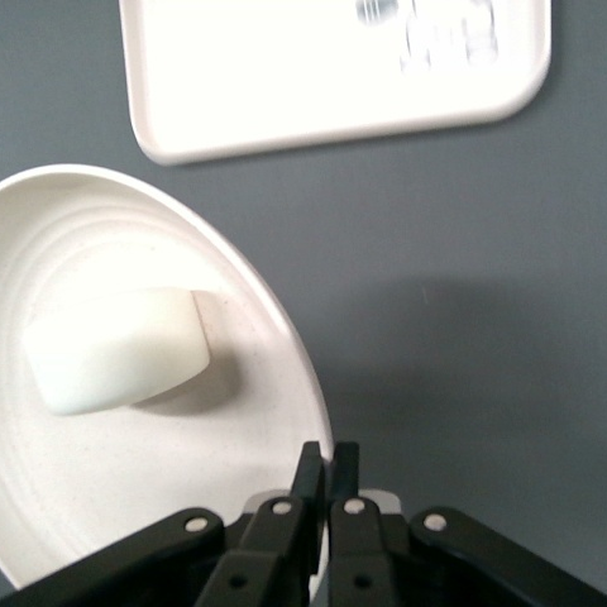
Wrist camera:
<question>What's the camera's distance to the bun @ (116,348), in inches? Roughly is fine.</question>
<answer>Approx. 6 in.</answer>
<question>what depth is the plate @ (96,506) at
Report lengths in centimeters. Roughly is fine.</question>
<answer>Approx. 22 cm.</answer>
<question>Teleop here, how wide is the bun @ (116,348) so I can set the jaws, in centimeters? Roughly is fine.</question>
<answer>Approx. 4 cm.</answer>
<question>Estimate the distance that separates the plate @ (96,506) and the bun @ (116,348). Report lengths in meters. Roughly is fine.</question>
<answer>Approx. 0.10 m.</answer>
